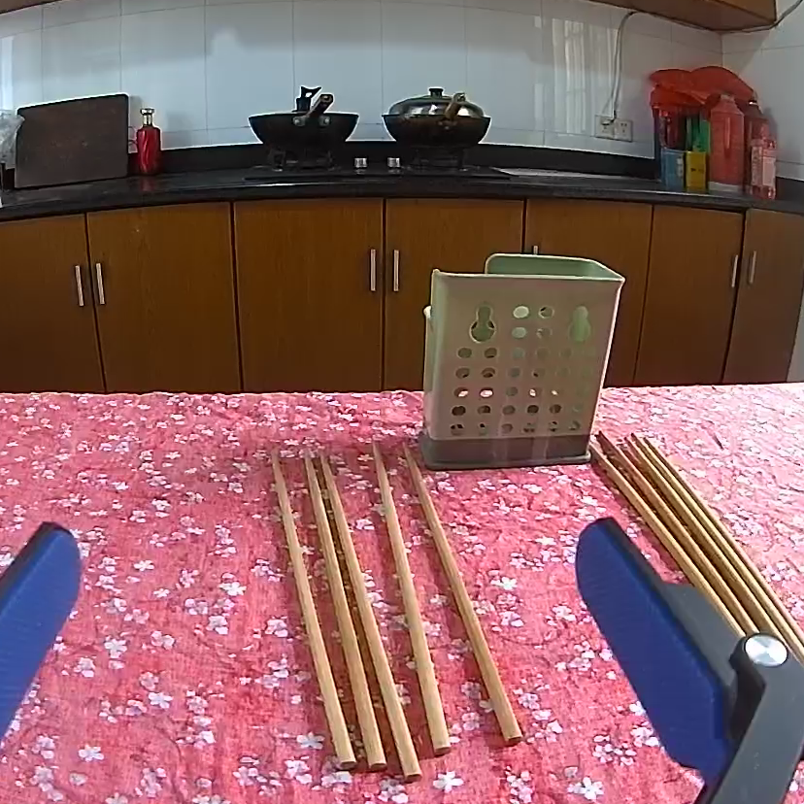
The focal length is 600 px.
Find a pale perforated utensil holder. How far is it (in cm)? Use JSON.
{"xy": [519, 336], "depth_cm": 38.8}
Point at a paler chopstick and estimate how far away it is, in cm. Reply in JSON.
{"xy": [331, 489], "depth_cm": 39.4}
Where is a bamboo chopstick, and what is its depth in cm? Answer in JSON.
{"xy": [390, 516], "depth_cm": 36.4}
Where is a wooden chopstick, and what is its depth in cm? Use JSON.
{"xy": [439, 533], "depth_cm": 34.4}
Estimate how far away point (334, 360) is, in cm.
160.2
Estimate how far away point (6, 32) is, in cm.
170.1
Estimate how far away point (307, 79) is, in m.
1.863
